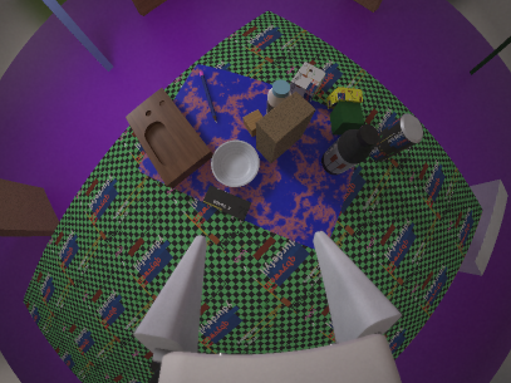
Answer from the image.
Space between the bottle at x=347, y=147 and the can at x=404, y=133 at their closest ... 5.8cm
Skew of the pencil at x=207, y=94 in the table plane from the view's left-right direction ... 72 degrees
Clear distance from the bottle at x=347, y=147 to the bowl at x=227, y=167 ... 12.3cm
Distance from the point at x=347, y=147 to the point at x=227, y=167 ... 21.8cm
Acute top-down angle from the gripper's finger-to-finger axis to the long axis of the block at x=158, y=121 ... 54 degrees
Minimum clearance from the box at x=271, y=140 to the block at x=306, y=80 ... 6.4cm
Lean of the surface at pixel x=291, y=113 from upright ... 90 degrees
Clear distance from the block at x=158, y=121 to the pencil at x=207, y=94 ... 4.4cm
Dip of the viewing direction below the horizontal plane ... 83 degrees
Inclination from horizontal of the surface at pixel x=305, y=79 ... 1 degree
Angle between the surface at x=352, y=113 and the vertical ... 90 degrees
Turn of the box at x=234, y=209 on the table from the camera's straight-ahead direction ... 66 degrees
